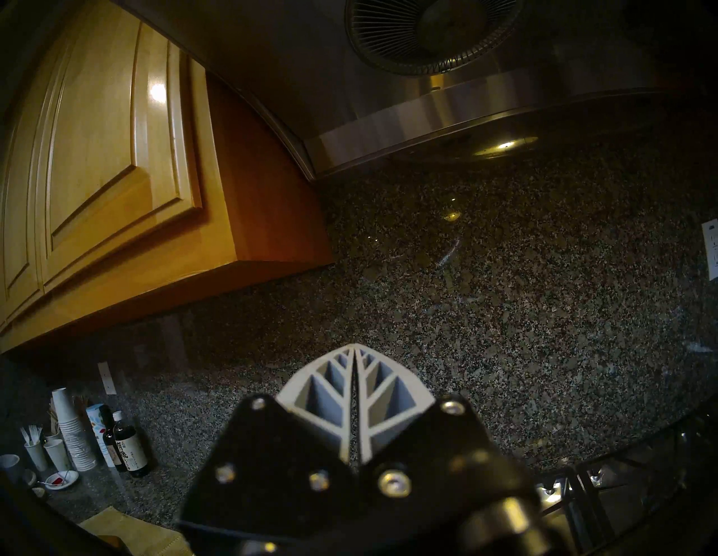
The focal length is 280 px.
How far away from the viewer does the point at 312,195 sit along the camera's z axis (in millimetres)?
498

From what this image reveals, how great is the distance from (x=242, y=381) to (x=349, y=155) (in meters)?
0.523

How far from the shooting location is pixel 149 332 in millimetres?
674

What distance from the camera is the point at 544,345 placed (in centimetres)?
42.9

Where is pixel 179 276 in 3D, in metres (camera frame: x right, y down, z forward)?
(-0.186, 0.000, 0.276)

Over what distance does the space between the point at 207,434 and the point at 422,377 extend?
56.5 centimetres

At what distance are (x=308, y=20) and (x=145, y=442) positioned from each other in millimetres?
1098

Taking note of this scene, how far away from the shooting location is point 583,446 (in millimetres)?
407

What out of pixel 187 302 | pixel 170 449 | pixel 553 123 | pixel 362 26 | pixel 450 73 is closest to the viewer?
pixel 362 26

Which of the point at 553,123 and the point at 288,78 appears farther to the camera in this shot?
the point at 553,123

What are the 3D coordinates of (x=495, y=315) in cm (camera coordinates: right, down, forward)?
(24.0, 6.7, 44.9)

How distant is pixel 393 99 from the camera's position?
38.8 centimetres

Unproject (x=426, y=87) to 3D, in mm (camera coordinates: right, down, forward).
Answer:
(107, -278, 373)

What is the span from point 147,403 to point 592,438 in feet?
3.548

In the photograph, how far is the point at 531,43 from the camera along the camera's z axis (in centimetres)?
28.2

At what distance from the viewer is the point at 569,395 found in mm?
417

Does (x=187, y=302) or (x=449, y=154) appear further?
(x=187, y=302)

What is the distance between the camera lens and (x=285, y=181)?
1.304 feet

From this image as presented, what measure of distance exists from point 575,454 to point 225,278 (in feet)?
2.208

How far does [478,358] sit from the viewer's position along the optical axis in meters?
0.459

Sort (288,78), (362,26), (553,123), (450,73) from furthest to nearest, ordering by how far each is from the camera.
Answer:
1. (553,123)
2. (450,73)
3. (288,78)
4. (362,26)

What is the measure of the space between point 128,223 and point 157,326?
20.25 inches
